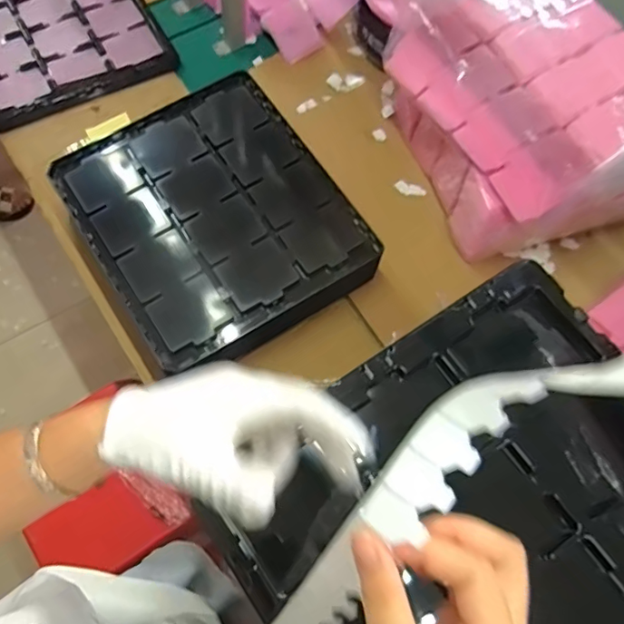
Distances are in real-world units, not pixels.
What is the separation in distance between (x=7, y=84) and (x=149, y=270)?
0.527 m

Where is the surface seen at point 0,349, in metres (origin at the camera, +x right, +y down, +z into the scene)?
(-0.966, 0.118, 1.547)

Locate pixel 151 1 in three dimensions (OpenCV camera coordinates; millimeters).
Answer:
(-327, -619, 1110)

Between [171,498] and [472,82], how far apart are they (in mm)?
802

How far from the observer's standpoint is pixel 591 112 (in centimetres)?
80.1

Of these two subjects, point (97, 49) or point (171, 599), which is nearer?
point (171, 599)

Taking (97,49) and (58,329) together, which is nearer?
(97,49)

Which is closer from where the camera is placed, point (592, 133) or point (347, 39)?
point (592, 133)

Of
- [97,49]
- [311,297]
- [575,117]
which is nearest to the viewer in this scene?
[311,297]

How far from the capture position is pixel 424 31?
833 mm

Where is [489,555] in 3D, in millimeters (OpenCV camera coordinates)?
(81, 113, 235)

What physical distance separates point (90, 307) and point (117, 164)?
92.9cm

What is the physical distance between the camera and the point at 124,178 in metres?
0.778

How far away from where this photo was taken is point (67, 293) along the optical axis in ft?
5.591

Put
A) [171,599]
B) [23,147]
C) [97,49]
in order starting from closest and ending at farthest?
[171,599], [23,147], [97,49]

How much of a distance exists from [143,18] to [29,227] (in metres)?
1.027

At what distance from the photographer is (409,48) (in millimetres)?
853

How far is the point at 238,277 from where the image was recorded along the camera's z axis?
0.722 meters

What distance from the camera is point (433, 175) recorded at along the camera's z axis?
3.021 ft

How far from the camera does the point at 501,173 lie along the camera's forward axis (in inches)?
29.89

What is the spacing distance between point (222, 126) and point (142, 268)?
0.268m

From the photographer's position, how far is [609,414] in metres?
0.528

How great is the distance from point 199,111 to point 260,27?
0.335 m
